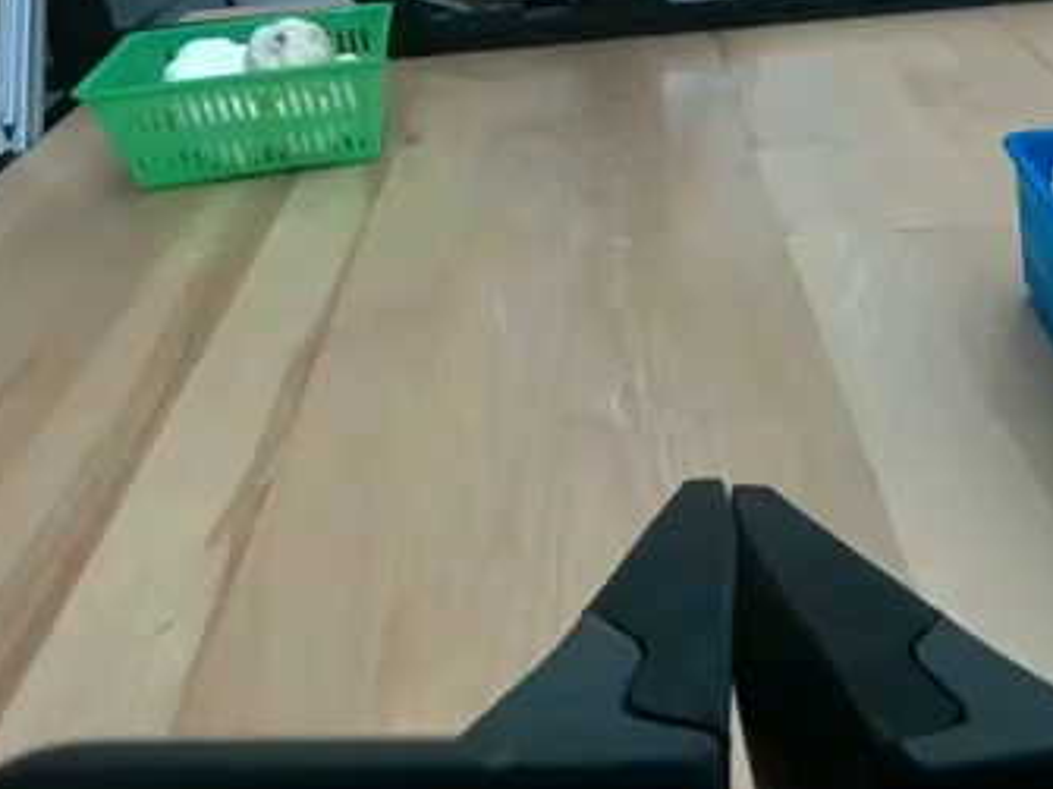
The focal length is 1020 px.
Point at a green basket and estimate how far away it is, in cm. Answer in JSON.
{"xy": [249, 124], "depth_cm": 51.5}
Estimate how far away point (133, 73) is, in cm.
55.8
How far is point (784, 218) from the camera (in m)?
0.451
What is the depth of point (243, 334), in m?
0.403
